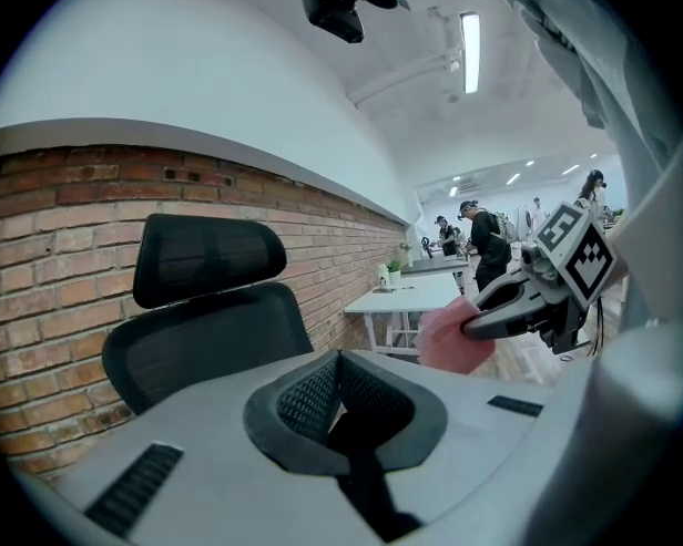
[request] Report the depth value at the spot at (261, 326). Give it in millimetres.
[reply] 437 mm
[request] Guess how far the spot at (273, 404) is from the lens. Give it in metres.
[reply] 0.053 m
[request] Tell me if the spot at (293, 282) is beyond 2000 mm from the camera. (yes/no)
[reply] no
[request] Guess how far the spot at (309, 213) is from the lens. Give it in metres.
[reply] 0.850 m
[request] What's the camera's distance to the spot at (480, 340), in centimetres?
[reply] 15.7 cm
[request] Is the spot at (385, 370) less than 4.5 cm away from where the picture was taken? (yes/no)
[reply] no
